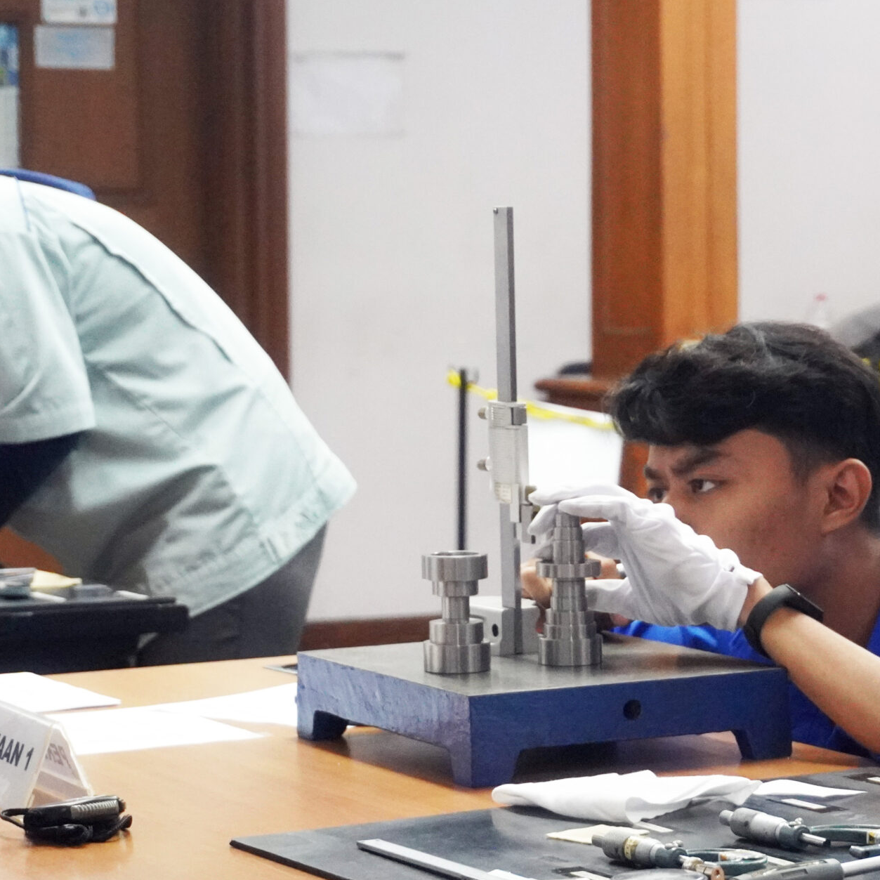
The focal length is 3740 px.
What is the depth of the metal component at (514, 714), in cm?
281.6
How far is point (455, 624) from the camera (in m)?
2.728
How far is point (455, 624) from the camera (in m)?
2.728
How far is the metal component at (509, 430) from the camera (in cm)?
283.6
